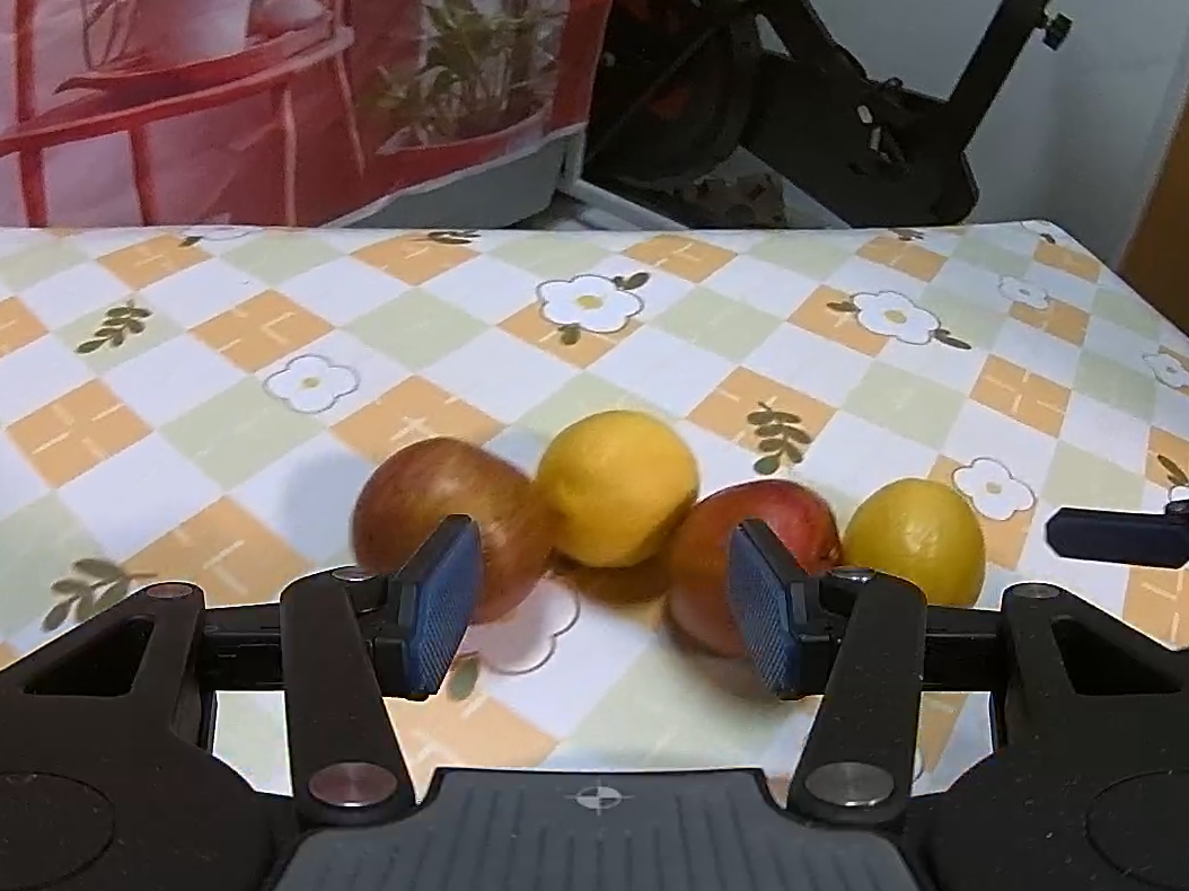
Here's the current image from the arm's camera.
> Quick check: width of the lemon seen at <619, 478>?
Approximately 52 mm.
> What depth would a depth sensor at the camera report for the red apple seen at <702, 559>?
Approximately 262 mm.
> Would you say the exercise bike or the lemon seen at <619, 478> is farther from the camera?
The exercise bike.
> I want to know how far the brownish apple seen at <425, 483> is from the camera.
Approximately 257 mm.
